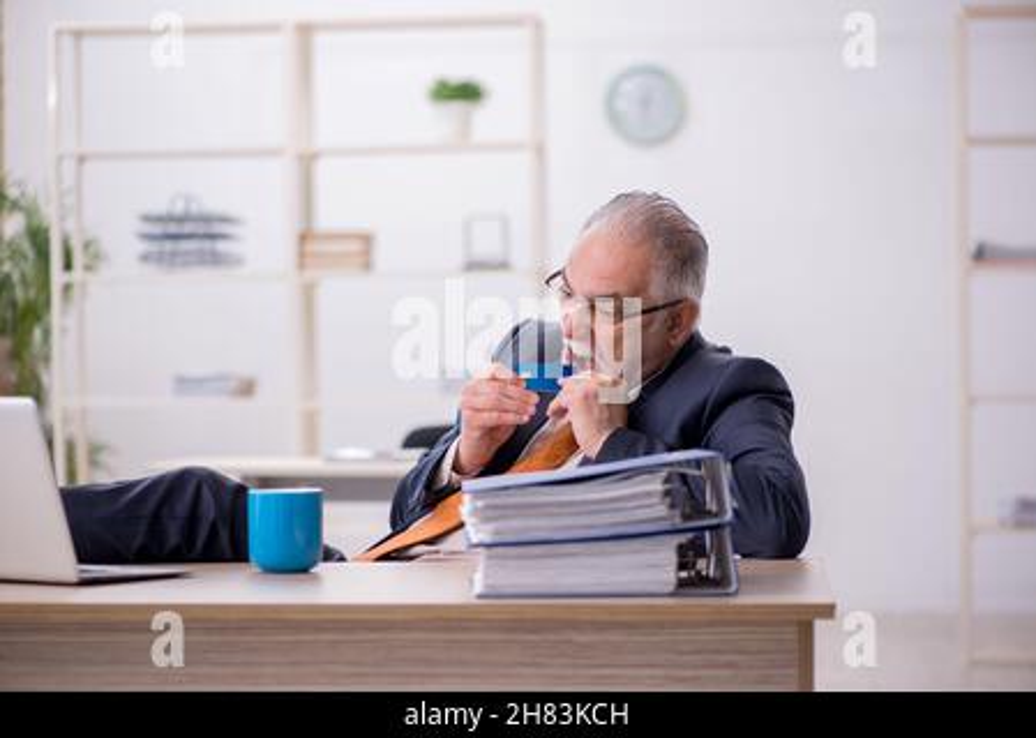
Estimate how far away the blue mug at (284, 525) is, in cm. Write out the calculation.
Endpoints: (284, 488), (284, 573)
Physical span ≈ 8.8 cm
Span in pixels = 573 - 488 = 85 px
Focal length ≈ 1670 px
Depth = focal length * physical span / span in pixels = 1670 * 8.8 / 85 = 172.9 cm
